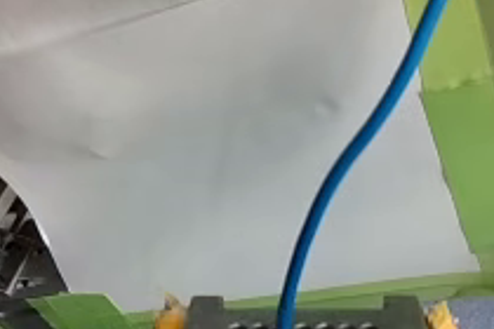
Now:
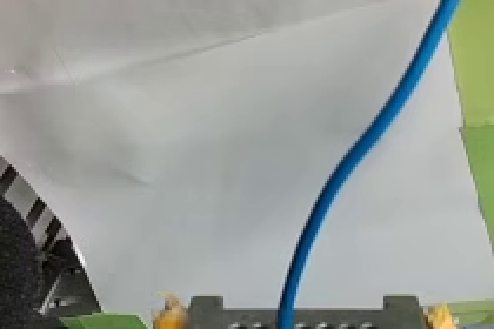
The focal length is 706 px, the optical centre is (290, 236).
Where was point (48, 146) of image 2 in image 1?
[2, 121]
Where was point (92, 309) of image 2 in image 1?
[59, 289]
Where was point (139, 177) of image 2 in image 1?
[97, 151]
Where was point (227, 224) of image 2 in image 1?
[189, 199]
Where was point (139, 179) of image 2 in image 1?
[98, 154]
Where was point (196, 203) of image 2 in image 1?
[156, 177]
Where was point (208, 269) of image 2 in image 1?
[173, 245]
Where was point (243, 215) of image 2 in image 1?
[205, 189]
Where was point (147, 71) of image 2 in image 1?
[96, 39]
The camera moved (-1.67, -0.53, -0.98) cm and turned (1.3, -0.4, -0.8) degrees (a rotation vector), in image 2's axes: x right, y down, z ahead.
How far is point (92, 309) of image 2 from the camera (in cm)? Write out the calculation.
Match in image 1: (59, 289)
Lens distortion: small
Corrected for the turn = (59, 289) rotated by (-1.3, 0.4, 0.8) degrees = (63, 302)
Parallax in x = 63 - 92 = -29 px
Pixels from centre = 63 - 290 = -227 px
Depth = (focal length * move right - pixels from centre * move ahead) / parallax = (706 * (-1.67) - (-227) * (-0.98)) / (-29) = (-1179.02 - 222.46) / (-29) = -1401.48 / (-29) = 48.3 cm
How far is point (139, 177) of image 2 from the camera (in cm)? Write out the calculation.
Match in image 1: (97, 151)
Lens distortion: small
Corrected for the turn = (97, 151) rotated by (-1.3, 0.4, 0.8) degrees = (104, 165)
Parallax in x = 104 - 139 = -35 px
Pixels from centre = 104 - 290 = -186 px
Depth = (focal length * move right - pixels from centre * move ahead) / parallax = (706 * (-1.67) - (-186) * (-0.98)) / (-35) = (-1179.02 - 182.28) / (-35) = -1361.3 / (-35) = 38.9 cm
